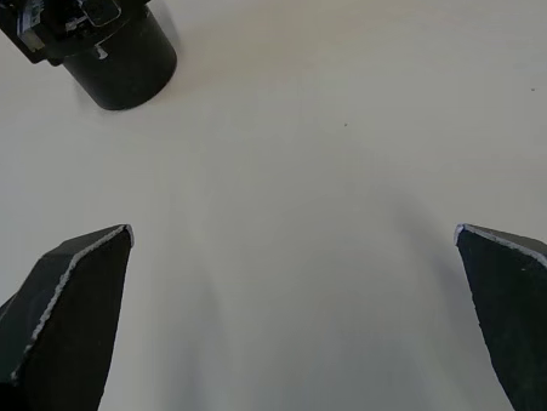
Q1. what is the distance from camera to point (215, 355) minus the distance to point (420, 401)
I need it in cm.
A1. 2.4

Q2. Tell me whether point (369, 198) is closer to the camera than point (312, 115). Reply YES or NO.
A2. YES

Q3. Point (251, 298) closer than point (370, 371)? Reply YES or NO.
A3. NO

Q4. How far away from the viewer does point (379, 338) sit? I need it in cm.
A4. 13.0

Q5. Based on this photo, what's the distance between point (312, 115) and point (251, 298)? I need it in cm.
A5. 7.4

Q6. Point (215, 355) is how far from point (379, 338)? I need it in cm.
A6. 4.8

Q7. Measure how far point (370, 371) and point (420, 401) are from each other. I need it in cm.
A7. 1.4

